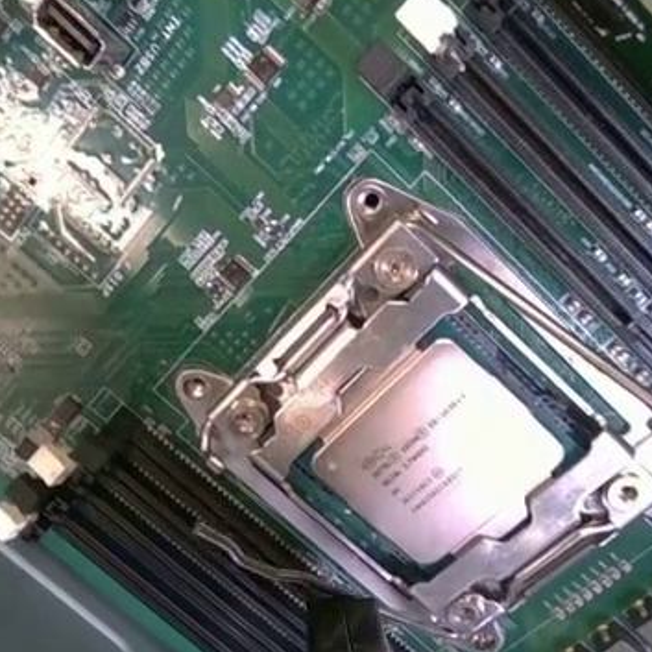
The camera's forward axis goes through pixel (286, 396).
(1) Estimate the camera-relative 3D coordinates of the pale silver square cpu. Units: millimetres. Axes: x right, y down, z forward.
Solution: (35, 14, 157)
